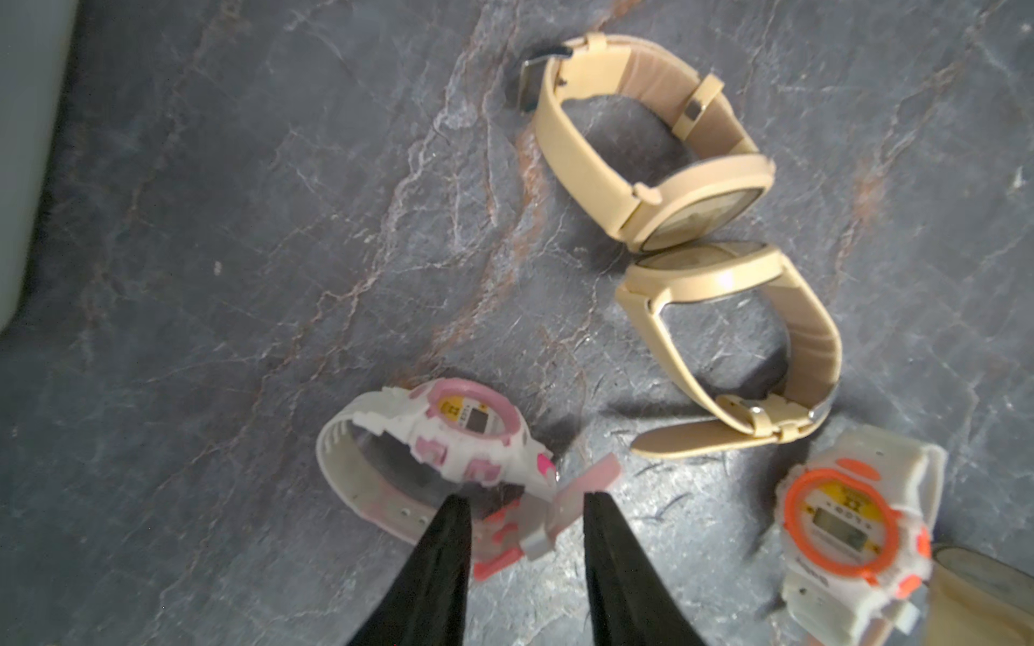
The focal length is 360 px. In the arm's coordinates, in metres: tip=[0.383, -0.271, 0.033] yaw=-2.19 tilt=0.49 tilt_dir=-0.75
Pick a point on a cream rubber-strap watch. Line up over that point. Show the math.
Cream rubber-strap watch: at (698, 272)
Going straight down, the gripper lands at: (520, 503)
Error right in the picture ~ 0.039 m
Error up in the picture ~ 0.059 m
Picture right, in the arm's axes = (cos(yaw), sin(yaw)) = (cos(-2.19), sin(-2.19)) = (-0.580, -0.814)
Picture up, in the arm's axes = (-sin(yaw), cos(yaw)) = (0.814, -0.580)
Move = error right * picture right + error up * picture up = 0.039 * (-0.580, -0.814) + 0.059 * (0.814, -0.580) = (0.025, -0.066) m
Target = tip + move = (0.383, -0.271) + (0.025, -0.066) = (0.408, -0.337) m
Distance to move = sqrt(0.025**2 + (-0.066)**2) = 0.071 m
Lined up to begin with (within 0.02 m)? 0.071 >= 0.02, so no
